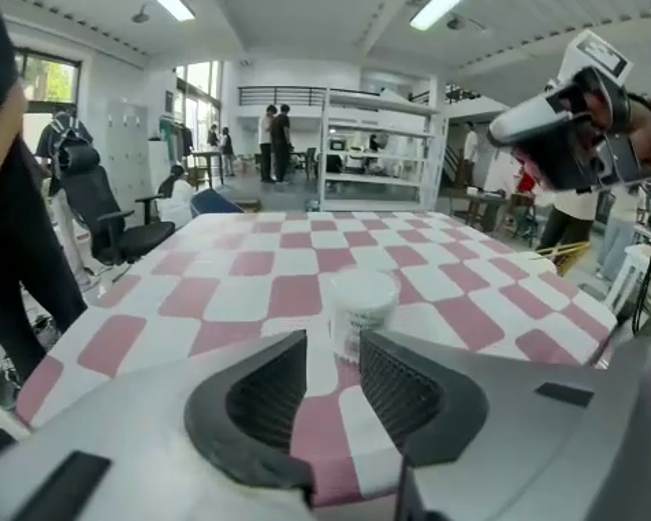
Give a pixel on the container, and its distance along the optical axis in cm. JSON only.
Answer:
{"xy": [361, 311], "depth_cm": 14.9}

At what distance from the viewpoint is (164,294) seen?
0.25m

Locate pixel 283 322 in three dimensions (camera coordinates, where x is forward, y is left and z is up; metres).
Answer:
(0.226, 0.046, -0.068)

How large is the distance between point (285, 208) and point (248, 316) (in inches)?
132.00

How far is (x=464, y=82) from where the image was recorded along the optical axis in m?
2.64

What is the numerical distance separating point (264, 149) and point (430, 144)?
11.355 ft

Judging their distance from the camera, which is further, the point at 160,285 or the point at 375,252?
the point at 375,252

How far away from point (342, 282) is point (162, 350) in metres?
0.19

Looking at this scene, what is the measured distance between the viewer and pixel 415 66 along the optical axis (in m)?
2.51

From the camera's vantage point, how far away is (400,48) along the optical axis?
7.257 ft

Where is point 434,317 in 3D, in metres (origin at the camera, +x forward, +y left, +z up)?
(0.229, -0.130, -0.072)

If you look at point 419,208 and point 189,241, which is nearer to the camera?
point 189,241

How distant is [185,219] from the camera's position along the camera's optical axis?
6.346ft

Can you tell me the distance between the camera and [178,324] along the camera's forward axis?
0.20m

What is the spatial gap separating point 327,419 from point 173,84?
5.52m

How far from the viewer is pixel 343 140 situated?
2.81m

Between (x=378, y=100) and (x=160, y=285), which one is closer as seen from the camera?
(x=160, y=285)

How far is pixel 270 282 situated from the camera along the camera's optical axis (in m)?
0.29
